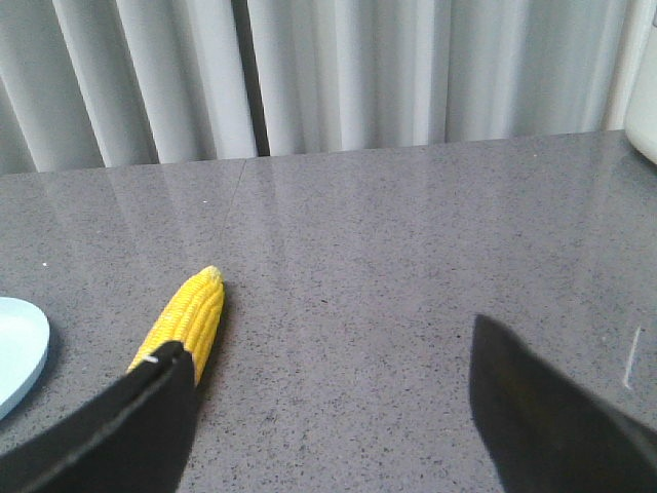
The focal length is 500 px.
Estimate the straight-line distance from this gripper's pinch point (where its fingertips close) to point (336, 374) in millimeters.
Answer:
295

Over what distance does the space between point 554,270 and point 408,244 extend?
14.6cm

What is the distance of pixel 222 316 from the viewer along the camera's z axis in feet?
1.540

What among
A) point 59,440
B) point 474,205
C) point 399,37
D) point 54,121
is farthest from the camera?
point 54,121

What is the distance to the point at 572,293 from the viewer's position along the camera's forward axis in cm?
46.1

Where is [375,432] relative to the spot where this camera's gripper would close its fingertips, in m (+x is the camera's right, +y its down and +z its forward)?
(0.032, 0.105, 0.236)

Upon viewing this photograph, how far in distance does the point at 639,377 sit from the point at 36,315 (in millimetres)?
500

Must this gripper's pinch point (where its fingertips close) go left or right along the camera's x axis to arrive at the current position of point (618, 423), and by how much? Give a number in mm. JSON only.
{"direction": "right", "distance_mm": 40}

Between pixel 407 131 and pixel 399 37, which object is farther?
pixel 407 131

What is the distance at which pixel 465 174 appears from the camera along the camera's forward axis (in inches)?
26.96

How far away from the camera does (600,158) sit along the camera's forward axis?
2.273ft

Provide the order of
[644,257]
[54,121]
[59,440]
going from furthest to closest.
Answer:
[54,121]
[644,257]
[59,440]

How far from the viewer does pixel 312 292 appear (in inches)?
19.32

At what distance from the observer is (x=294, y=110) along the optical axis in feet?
2.536

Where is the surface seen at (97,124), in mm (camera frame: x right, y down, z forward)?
(-341, -164, 760)

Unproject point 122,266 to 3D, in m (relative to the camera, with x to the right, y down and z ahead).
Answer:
(-0.221, 0.035, 0.554)

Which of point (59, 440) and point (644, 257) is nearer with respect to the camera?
point (59, 440)

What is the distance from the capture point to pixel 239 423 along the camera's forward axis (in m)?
0.367

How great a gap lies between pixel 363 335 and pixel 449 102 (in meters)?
0.469

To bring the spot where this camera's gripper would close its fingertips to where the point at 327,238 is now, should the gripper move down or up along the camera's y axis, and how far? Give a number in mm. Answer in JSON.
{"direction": "up", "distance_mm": 27}

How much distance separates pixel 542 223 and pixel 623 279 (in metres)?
0.113

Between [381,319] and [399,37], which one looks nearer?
[381,319]

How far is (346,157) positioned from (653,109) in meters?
0.396

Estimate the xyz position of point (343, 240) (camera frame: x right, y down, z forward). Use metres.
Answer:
(0.020, 0.007, 0.566)

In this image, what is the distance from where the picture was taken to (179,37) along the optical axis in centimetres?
72.5

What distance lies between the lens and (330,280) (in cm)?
50.5

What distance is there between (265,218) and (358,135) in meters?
0.245
